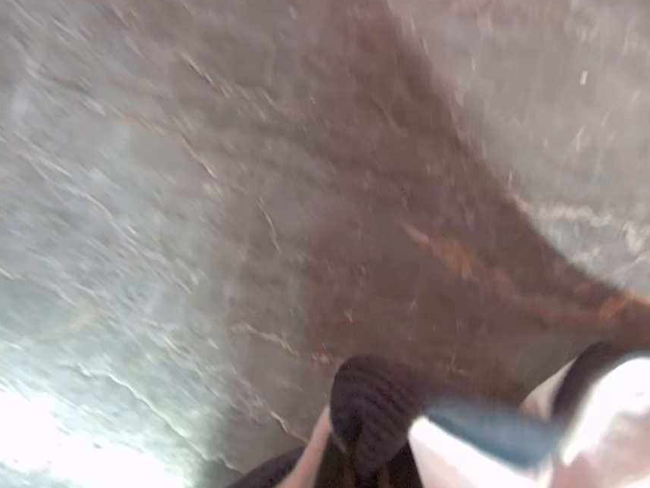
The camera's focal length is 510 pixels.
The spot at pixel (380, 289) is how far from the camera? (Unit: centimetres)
19.3
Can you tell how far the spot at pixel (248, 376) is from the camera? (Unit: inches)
7.5
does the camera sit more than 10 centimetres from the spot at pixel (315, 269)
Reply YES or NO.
YES.
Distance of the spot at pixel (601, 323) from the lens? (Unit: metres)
0.214
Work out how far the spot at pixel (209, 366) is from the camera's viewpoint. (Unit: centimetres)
18.7
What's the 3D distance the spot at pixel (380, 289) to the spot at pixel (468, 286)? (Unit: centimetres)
3.6
